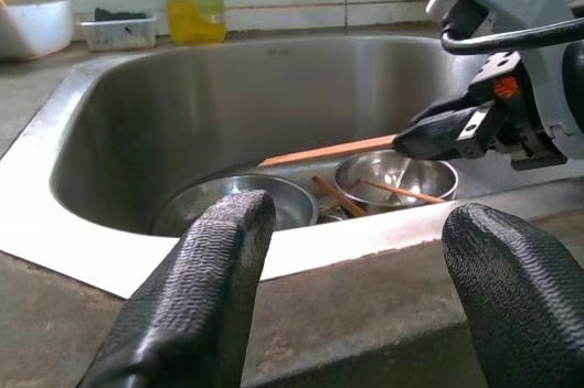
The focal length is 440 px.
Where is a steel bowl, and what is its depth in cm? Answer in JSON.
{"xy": [432, 178], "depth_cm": 56.6}
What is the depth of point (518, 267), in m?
0.073
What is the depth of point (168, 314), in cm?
6.0
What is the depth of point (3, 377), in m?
0.104
